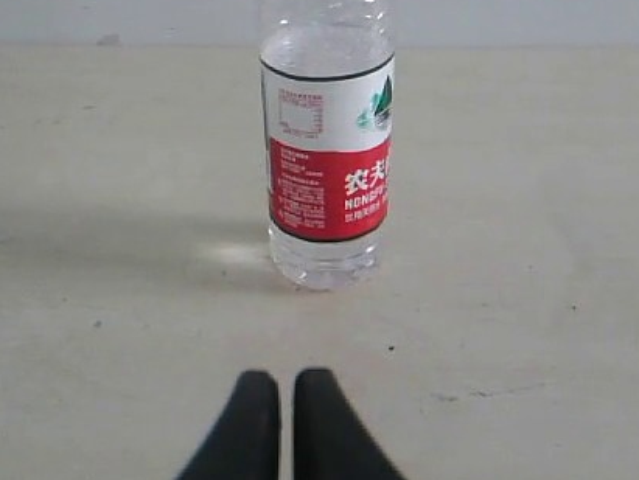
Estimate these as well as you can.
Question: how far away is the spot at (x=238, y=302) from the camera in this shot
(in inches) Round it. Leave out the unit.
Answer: 16

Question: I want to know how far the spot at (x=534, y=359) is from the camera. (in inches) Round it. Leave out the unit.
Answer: 15

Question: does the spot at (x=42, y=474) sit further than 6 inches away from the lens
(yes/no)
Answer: yes

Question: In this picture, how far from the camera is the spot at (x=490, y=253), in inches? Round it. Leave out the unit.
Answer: 17

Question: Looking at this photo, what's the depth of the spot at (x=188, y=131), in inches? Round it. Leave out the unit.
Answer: 22

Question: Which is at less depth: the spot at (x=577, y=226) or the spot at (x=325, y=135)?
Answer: spot at (x=325, y=135)

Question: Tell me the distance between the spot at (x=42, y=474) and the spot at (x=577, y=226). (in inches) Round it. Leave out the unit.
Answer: 13

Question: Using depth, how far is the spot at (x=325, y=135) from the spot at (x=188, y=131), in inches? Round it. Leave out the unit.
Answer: 9

